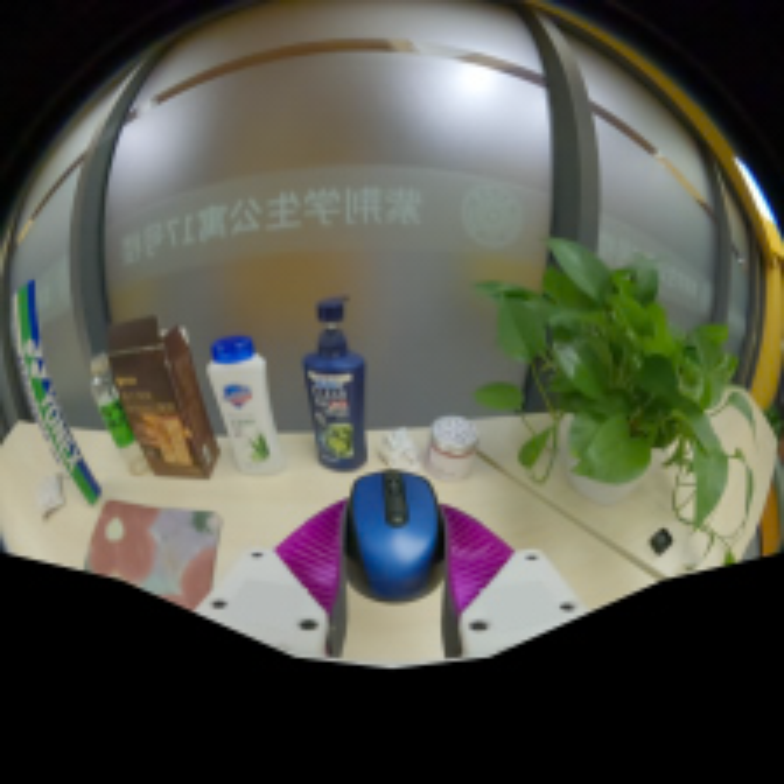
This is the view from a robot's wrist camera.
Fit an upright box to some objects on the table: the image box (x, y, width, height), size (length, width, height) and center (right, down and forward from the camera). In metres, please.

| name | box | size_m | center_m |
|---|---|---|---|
| crumpled white tissue | [378, 427, 42, 45] | [0.053, 0.049, 0.035] | [0.012, 0.093, 0.451] |

